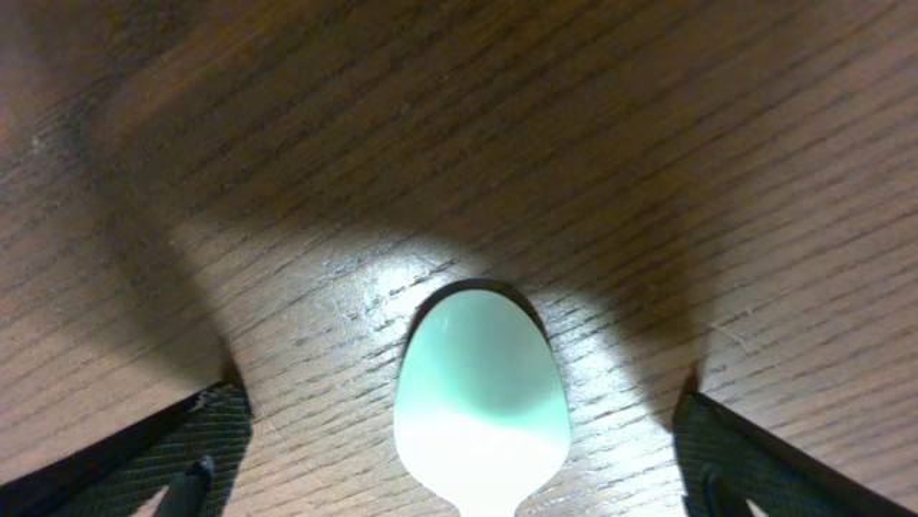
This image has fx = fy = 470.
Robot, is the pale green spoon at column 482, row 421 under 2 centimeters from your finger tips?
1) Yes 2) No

1)

